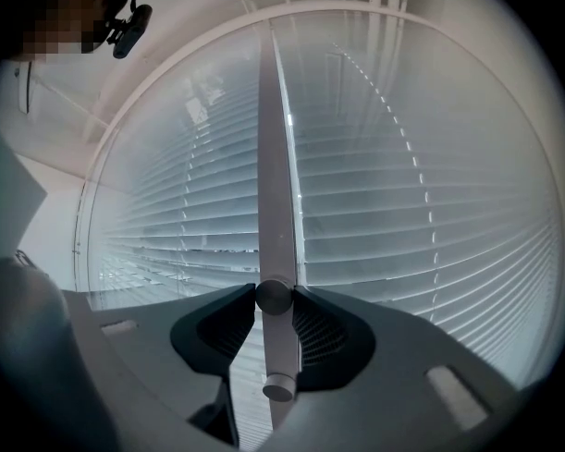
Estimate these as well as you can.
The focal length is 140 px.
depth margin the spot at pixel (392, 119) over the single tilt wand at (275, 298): 35 millimeters
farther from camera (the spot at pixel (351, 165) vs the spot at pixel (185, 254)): the spot at pixel (185, 254)
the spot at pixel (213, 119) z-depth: 224 millimeters
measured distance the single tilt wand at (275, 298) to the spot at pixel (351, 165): 158 millimeters
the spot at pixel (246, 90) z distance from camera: 214 millimeters
